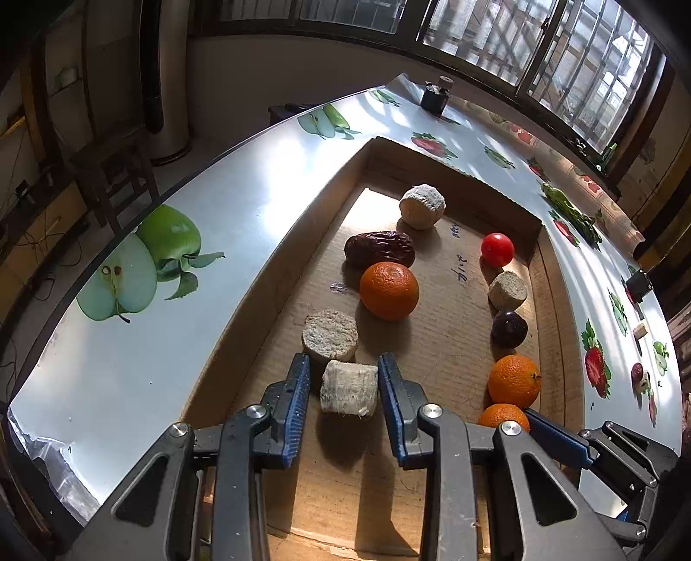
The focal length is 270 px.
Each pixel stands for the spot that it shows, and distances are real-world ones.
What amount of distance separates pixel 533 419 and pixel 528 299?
0.128 meters

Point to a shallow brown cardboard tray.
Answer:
(277, 276)

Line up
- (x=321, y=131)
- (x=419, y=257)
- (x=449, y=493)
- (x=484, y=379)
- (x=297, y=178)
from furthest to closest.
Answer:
(x=321, y=131)
(x=297, y=178)
(x=419, y=257)
(x=484, y=379)
(x=449, y=493)

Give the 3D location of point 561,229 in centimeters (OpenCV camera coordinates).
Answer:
(35.8, -10.2, 32.2)

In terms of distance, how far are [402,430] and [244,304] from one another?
0.077 meters

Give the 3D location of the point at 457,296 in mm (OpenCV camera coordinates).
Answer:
(80, 4, 177)

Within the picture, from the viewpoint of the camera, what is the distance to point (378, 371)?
0.112m

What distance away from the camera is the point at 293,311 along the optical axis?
0.481ft

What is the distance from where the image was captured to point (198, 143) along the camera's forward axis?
150.7 cm

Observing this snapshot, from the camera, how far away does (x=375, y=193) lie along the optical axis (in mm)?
226

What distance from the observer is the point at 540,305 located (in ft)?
0.626

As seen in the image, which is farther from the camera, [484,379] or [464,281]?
[464,281]

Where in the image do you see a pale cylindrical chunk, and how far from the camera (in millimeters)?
(348, 389), 107 millimeters

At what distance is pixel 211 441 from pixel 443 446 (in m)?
0.070

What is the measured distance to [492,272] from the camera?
0.202 meters

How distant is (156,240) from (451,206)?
0.256 m

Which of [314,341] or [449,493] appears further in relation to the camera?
[314,341]

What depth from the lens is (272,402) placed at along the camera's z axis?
85mm

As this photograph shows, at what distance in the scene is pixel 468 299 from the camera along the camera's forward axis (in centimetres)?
17.8
